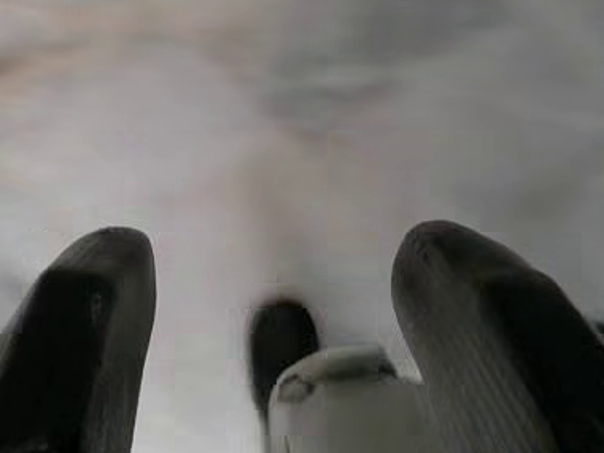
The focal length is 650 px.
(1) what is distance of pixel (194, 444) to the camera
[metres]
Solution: About 0.650 metres
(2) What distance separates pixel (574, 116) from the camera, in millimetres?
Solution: About 730 millimetres
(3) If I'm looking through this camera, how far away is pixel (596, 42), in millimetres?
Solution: About 740 millimetres
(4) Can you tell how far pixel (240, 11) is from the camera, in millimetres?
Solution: About 698 millimetres
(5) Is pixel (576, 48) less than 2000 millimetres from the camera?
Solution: Yes
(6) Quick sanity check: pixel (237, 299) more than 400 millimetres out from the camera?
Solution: Yes
